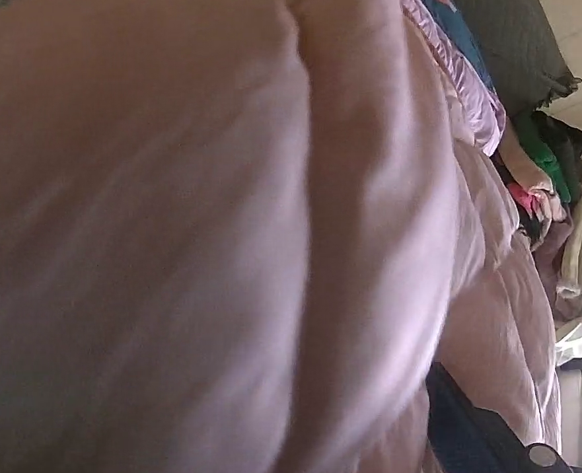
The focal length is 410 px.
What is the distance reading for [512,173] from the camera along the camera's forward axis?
1510mm

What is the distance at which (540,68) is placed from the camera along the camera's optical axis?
1561mm

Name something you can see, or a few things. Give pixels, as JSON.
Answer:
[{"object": "puffy pink quilted jacket", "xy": [125, 246]}]

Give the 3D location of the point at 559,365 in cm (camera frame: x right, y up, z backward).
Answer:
(140.2, -63.0, -168.3)

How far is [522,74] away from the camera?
1.59m

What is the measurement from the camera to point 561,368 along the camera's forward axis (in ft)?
5.65

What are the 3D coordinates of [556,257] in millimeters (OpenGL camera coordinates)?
(1188, -78, -1528)

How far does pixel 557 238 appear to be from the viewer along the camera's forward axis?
59.29 inches

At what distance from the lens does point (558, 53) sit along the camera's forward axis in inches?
61.32

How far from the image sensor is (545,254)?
1.56 meters

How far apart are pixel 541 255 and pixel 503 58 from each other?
0.89 metres

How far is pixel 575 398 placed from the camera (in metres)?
1.56

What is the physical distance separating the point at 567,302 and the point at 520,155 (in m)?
0.72
